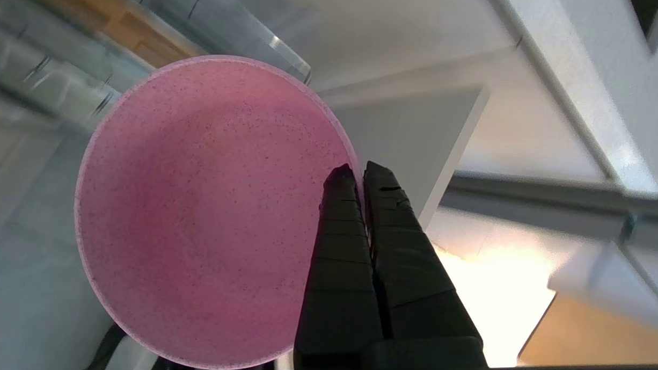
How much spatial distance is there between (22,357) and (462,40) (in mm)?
1165

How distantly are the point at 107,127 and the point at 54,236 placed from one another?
92.1cm

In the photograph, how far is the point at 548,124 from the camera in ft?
1.697

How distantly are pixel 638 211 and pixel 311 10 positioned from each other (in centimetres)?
59.1

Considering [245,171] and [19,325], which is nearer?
[245,171]

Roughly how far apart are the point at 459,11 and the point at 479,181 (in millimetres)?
483

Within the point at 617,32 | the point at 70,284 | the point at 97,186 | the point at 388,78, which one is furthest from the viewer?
the point at 70,284

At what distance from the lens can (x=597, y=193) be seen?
59.5 centimetres

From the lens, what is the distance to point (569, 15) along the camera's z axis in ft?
1.075

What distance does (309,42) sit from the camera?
0.643 metres

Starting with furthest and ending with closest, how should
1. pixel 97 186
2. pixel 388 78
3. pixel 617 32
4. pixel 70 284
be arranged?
pixel 70 284 > pixel 388 78 > pixel 617 32 > pixel 97 186

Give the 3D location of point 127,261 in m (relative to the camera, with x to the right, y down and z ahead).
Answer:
(-0.089, 0.034, 0.151)

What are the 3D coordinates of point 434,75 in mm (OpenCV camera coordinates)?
(166, -172, 550)

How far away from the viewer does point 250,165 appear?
6.89 inches

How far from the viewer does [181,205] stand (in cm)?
17.4

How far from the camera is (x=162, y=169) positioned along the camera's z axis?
168mm

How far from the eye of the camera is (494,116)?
1.869ft

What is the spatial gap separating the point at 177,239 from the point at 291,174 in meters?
0.065

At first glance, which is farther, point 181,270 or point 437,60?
point 437,60

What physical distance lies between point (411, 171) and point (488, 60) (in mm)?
202

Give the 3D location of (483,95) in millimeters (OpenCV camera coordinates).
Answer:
(170, -98, 384)

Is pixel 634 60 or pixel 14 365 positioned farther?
pixel 14 365

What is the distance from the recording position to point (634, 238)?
1.690 ft
